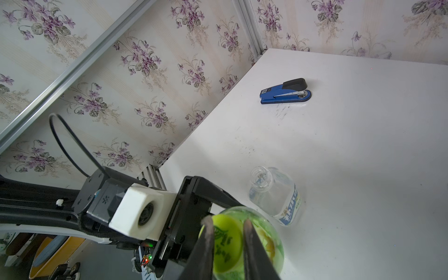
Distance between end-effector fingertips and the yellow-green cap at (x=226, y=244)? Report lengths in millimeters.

8 mm

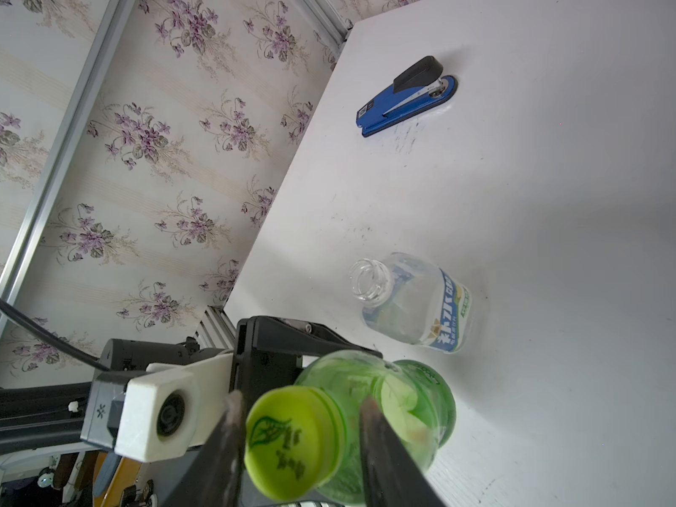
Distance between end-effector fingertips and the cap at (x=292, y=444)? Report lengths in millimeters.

8 mm

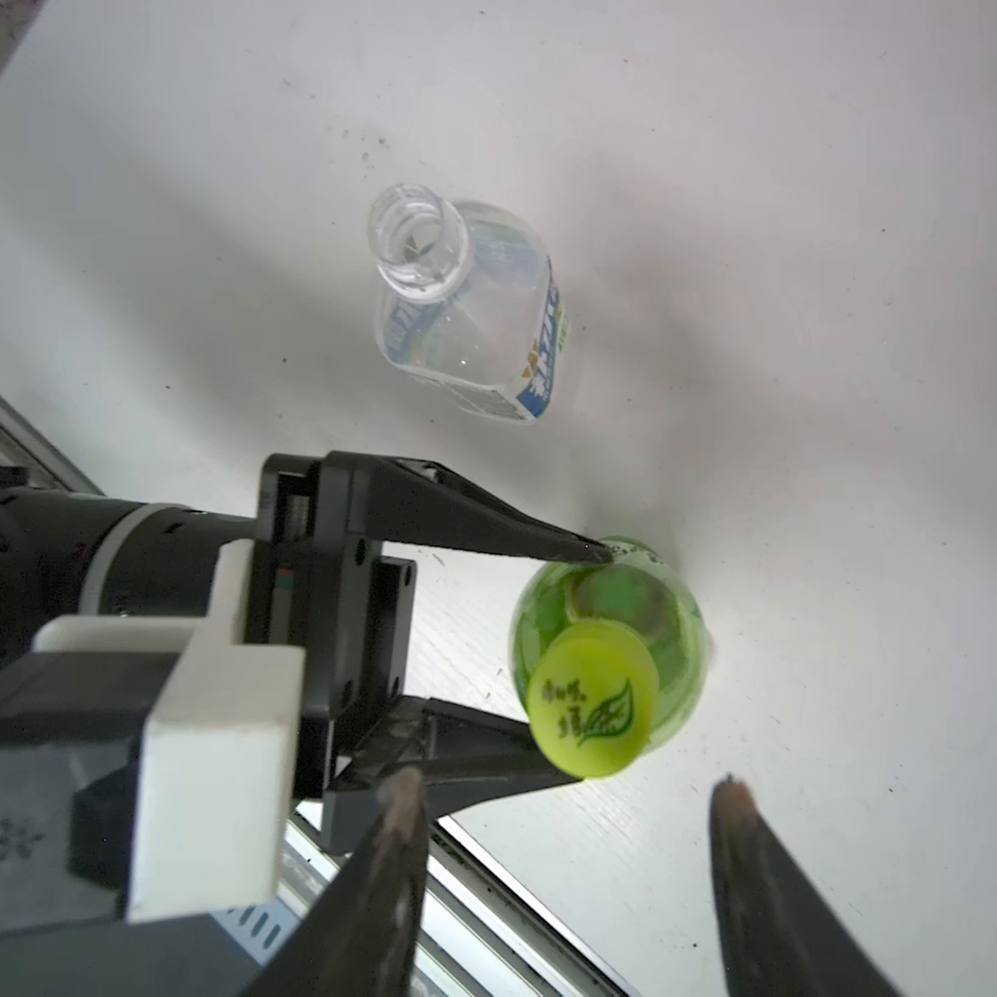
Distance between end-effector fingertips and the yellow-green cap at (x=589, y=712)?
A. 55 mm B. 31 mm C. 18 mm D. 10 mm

B. 31 mm

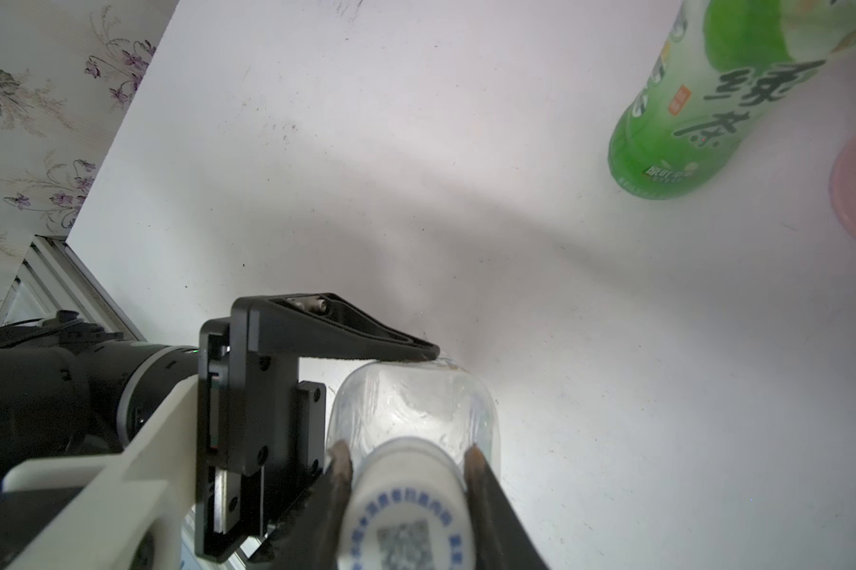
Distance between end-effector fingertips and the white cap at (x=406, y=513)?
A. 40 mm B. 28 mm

B. 28 mm

